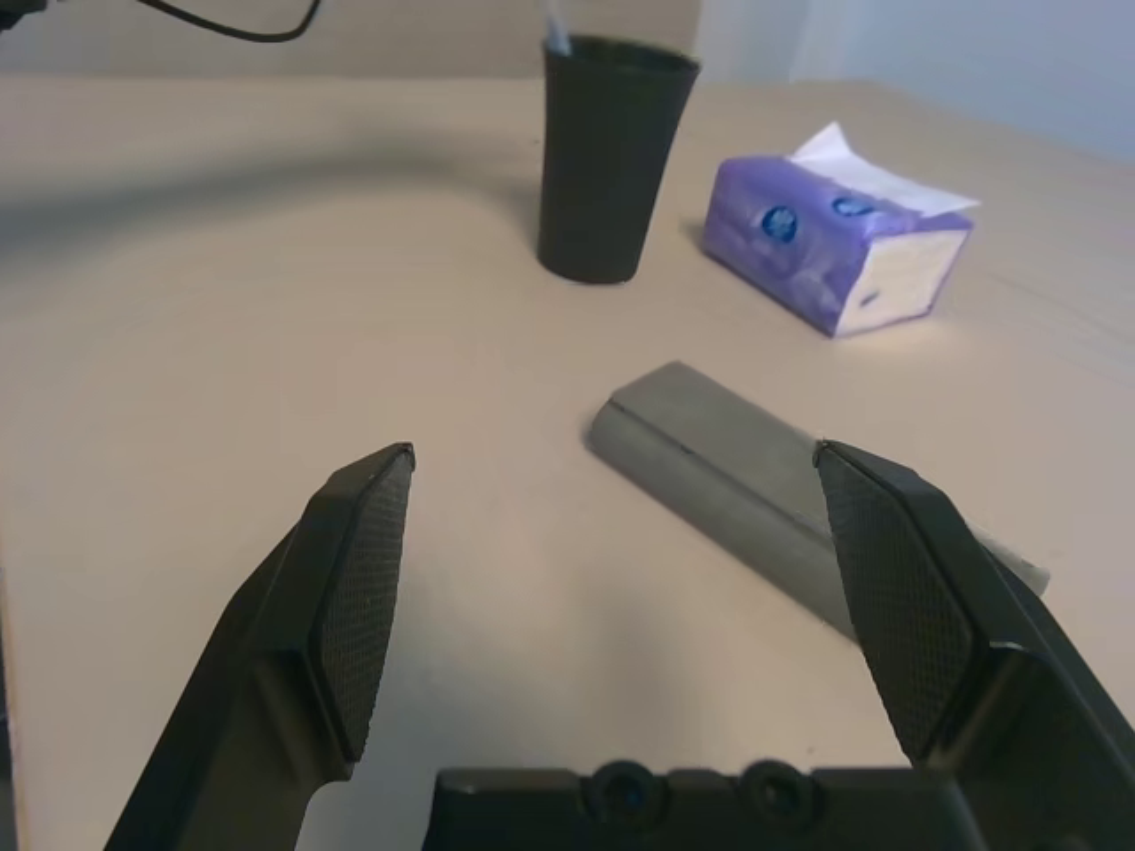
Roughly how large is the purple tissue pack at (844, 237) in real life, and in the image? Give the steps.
Actual span ≈ 14.5 cm
Edges: (721, 170), (940, 290)
Apparent span = sqrt((940 - 721)^2 + (290 - 170)^2) = 250 px
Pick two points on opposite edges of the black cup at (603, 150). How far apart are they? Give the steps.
Actual span ≈ 12.7 cm
Edges: (577, 281), (625, 41)
Apparent span = sqrt((625 - 577)^2 + (281 - 41)^2) = 245 px
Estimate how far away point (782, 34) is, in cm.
121.6
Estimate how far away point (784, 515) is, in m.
0.245
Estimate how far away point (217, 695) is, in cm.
7.2
